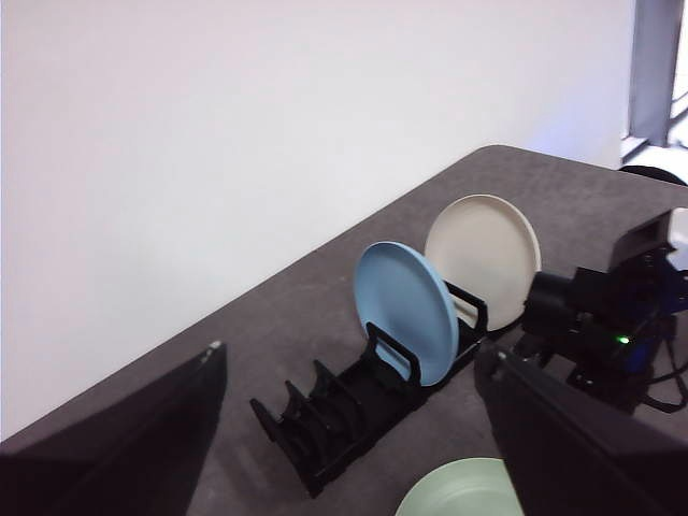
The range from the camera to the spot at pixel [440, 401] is 65.6 cm.
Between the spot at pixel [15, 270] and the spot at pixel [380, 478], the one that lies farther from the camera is the spot at pixel [15, 270].
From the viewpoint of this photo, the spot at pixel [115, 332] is 83.4 cm away.
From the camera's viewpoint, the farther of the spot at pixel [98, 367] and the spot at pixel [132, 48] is the spot at pixel [98, 367].
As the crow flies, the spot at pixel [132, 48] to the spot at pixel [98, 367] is 51.8 cm.
